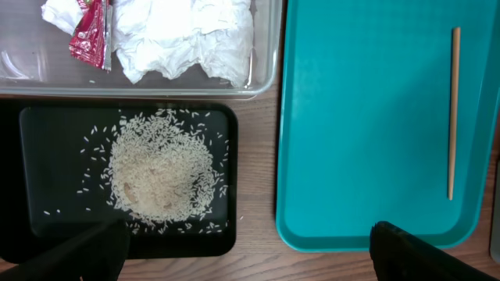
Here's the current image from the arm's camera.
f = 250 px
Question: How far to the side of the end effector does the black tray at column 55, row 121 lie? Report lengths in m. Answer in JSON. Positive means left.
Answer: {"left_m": 0.236}

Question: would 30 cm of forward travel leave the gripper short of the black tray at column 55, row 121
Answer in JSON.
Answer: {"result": false}

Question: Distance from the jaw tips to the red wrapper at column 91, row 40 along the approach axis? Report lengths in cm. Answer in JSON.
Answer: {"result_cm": 19.8}

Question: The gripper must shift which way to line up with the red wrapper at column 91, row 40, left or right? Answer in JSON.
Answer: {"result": "left"}

